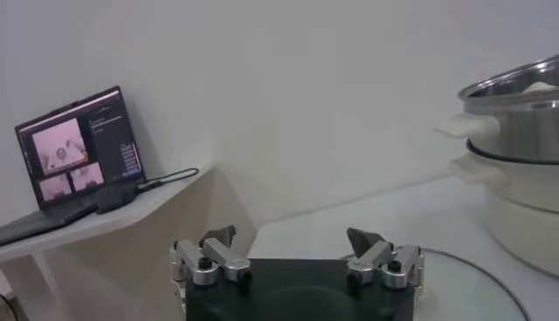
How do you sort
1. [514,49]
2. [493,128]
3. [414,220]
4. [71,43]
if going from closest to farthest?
[493,128] < [414,220] < [514,49] < [71,43]

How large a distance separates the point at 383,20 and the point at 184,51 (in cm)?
48.3

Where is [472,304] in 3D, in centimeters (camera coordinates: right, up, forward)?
(22.8, -17.0, 33.7)

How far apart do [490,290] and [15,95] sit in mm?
1192

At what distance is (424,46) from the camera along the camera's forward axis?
2.098 feet

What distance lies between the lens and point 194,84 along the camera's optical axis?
29.19 inches

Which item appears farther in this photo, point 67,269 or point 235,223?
point 67,269

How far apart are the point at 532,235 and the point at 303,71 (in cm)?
52.7

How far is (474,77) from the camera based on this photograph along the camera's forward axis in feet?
2.094

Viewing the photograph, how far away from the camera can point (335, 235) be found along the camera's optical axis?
0.603 meters

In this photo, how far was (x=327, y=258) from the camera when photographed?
53.4 cm

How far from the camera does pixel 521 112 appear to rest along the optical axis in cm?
29.8

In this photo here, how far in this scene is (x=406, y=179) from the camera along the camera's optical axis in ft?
2.322

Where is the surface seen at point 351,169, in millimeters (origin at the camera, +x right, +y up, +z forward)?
(178, -20, 723)

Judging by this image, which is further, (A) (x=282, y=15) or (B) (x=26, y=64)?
(B) (x=26, y=64)

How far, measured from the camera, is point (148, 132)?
0.788 meters

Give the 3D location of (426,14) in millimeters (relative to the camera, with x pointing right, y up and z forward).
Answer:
(320, 323, 624)

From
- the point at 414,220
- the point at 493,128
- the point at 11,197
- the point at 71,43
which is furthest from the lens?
the point at 11,197

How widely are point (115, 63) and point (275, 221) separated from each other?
60.3cm

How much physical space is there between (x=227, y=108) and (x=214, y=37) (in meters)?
0.177

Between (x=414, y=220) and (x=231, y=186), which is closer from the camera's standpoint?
(x=414, y=220)

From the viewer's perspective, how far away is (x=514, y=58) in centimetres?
61.6

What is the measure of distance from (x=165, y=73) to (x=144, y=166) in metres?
0.264
